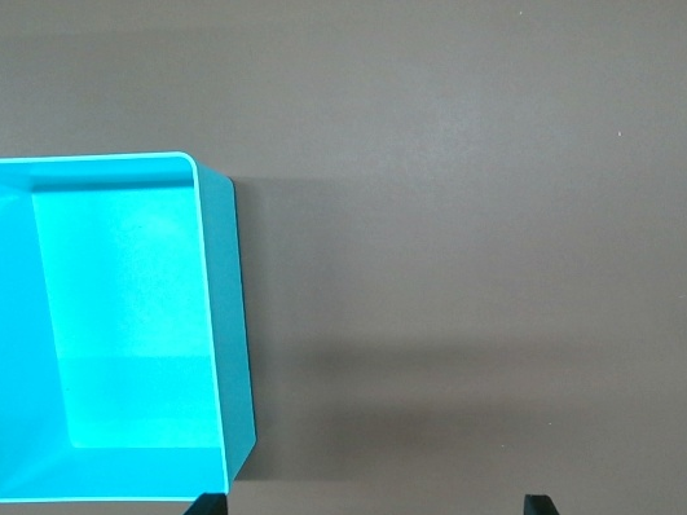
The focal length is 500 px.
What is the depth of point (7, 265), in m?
0.51
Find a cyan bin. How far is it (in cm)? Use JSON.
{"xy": [123, 381], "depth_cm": 56.8}
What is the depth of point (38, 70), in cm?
51.3
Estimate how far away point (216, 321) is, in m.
0.46
